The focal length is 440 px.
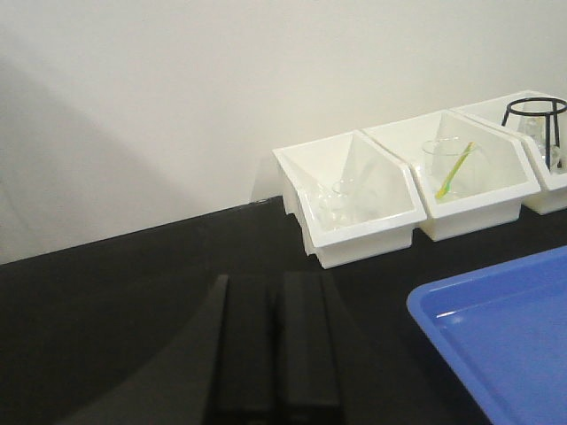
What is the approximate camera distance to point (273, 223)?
73.4cm

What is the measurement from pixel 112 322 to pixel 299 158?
37.9 centimetres

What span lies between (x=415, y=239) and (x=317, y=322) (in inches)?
21.99

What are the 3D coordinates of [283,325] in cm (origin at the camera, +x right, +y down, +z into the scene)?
(0.2, 2.7, 9.2)

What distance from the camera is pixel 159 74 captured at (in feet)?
2.326

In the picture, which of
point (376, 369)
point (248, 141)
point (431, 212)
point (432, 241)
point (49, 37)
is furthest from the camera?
point (248, 141)

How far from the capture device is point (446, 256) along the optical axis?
0.572 meters

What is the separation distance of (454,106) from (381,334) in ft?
1.719

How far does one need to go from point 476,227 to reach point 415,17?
375 millimetres

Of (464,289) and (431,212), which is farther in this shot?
(431,212)

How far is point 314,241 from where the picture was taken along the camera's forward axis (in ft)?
1.806

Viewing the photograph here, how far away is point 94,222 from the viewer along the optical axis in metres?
0.786

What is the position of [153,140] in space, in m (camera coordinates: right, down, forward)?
(-0.206, -0.093, 0.748)

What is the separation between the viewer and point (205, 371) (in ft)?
0.244

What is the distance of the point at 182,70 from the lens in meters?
0.712

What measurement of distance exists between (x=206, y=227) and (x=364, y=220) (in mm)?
272

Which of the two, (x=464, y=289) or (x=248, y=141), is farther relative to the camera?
(x=248, y=141)

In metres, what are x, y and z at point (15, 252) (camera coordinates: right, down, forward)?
(-0.456, 0.103, 0.778)

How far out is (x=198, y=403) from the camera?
0.065m

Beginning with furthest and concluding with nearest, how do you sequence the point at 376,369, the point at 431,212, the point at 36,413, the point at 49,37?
the point at 49,37 > the point at 431,212 > the point at 36,413 > the point at 376,369

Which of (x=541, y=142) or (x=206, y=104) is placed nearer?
(x=541, y=142)

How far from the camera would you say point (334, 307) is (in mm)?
99

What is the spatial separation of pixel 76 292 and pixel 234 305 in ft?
2.085
